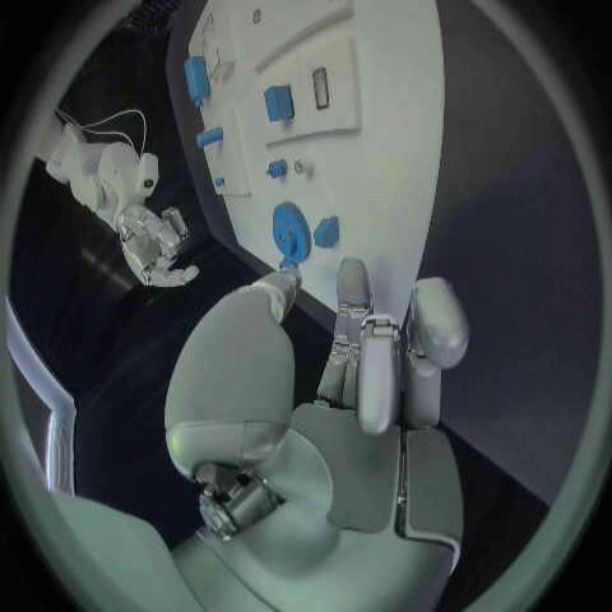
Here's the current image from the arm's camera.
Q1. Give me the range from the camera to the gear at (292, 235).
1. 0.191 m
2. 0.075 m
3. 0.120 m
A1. 1. 0.191 m

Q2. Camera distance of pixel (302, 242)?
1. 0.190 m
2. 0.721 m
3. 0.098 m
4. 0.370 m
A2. 1. 0.190 m

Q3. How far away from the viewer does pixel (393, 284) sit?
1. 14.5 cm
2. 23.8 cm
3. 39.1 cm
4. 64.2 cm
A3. 1. 14.5 cm

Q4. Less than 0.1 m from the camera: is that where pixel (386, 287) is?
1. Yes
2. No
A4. 2. No

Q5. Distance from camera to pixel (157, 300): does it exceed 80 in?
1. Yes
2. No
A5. 2. No

